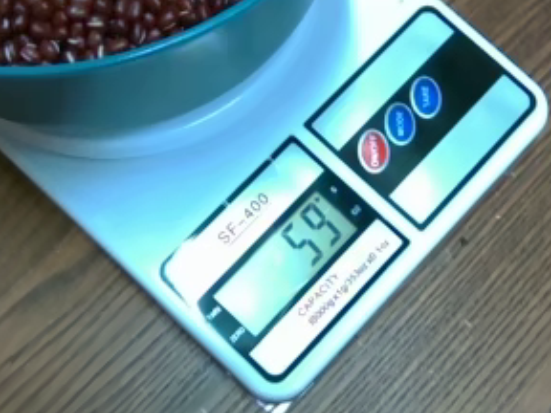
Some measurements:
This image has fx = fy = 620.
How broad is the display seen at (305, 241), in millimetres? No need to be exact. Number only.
20
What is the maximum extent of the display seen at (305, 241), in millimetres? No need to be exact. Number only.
50
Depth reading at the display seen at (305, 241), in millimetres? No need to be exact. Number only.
211
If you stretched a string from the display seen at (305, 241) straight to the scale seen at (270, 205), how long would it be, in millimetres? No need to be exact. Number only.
17
